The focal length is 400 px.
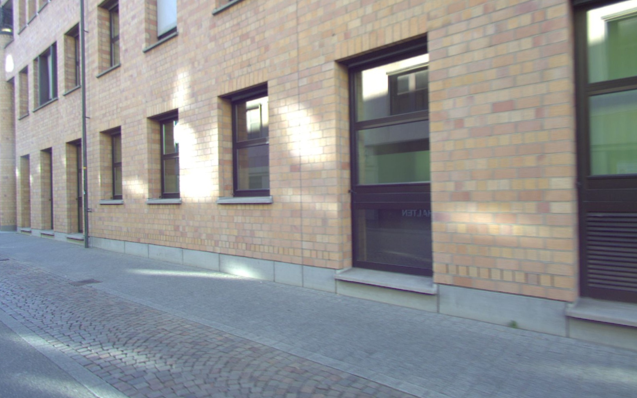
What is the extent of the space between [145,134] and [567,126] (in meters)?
9.02

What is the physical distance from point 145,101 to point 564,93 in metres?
8.99

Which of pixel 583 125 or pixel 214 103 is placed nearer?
pixel 583 125

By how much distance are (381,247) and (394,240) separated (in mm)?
313

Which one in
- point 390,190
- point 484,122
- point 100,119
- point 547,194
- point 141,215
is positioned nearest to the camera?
point 547,194

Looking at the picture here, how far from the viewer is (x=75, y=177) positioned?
14027 millimetres

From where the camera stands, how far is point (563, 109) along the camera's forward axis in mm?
4237

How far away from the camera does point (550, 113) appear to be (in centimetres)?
432

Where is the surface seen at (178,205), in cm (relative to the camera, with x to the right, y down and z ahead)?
(-315, 14, 896)

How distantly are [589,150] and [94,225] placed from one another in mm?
12479

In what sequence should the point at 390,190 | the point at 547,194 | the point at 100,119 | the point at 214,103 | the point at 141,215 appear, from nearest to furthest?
the point at 547,194
the point at 390,190
the point at 214,103
the point at 141,215
the point at 100,119

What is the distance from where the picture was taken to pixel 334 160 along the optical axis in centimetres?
616

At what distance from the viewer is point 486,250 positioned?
15.6 feet

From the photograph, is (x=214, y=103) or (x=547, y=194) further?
(x=214, y=103)

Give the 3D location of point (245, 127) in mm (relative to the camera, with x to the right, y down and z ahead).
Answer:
(-1581, -1507, 8636)

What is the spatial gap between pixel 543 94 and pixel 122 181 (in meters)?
10.1

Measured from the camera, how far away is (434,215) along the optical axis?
5164mm

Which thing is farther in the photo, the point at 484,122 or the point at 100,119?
the point at 100,119

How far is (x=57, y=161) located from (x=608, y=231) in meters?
16.1

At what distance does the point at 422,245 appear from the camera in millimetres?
6090

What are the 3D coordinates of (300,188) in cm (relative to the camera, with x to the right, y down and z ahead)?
(-29, -16, 660)

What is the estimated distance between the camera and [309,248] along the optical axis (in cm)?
645

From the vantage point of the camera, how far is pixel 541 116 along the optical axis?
434 centimetres
